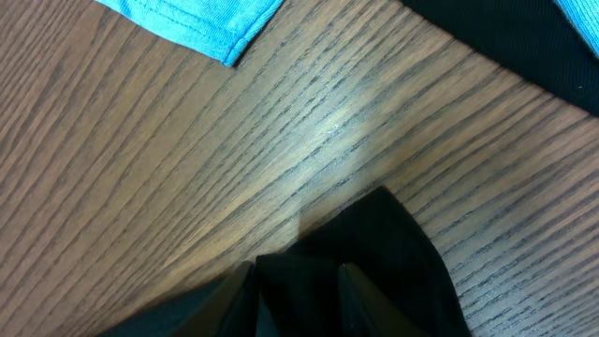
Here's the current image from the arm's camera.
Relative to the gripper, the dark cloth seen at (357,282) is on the right.
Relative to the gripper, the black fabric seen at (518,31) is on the right.
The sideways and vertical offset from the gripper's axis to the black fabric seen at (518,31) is 0.076 m to the right and 0.071 m up.
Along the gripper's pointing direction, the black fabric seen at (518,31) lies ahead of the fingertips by 0.042 m.
